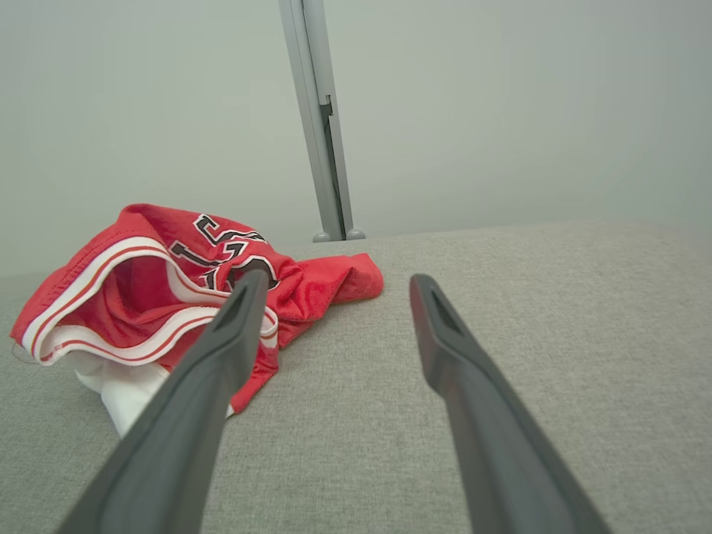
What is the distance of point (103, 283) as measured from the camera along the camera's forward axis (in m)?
0.218

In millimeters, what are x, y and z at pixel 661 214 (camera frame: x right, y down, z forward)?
(562, -96, 671)

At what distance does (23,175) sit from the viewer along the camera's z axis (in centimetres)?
73.6

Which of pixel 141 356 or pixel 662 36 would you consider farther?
pixel 662 36

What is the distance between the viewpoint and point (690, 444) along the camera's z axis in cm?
18.6

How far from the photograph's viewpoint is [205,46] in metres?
0.592

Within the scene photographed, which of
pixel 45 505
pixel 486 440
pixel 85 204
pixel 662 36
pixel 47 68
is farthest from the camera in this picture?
pixel 85 204

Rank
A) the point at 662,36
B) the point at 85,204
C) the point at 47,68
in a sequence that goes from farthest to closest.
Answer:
the point at 85,204
the point at 47,68
the point at 662,36

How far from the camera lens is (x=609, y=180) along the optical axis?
0.651 metres

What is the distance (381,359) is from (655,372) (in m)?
0.169

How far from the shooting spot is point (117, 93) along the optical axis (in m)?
0.639

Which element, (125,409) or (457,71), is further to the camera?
(457,71)

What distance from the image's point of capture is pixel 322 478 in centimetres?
19.1

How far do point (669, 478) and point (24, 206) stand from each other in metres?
1.112

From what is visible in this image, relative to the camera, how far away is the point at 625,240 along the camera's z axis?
14.51 inches

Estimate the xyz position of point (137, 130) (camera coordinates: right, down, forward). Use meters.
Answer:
(-0.418, -0.261, 0.672)

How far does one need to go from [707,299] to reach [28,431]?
0.505 meters

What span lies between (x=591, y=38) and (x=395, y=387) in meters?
0.621

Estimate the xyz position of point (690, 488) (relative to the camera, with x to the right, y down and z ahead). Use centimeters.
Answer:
(15.8, 10.5, 16.8)

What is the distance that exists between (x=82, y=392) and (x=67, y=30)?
0.673 m

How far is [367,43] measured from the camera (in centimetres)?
57.5

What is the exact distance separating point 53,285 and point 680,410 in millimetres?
373

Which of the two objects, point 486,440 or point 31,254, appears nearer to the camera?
point 486,440
